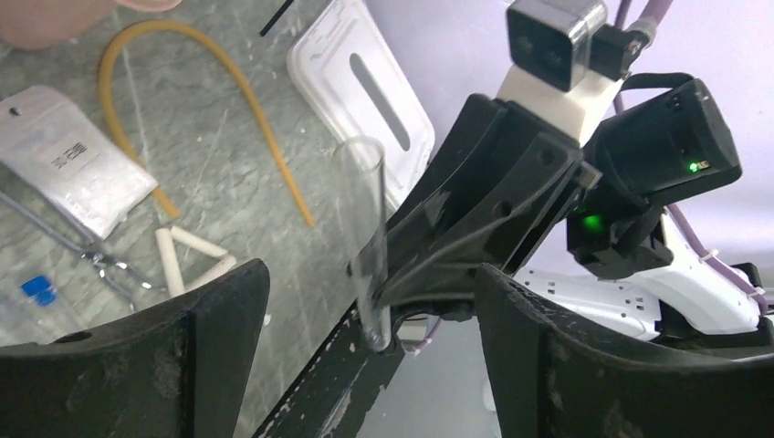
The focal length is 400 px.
Q: To grab the white triangle, should the operator jog the gripper to the right or left, as seen in the camera image?
[1] left
[2] right
A: [1]
Q: If the image were mistakenly rotated 180 degrees, which side of centre would the white triangle land on, left or right?
[1] left
[2] right
A: [2]
Q: Viewed in portrait after a clockwise quarter-turn, does the small plastic bag located at [68, 160] lie toward the bottom or top?
[1] top
[2] bottom
A: [1]
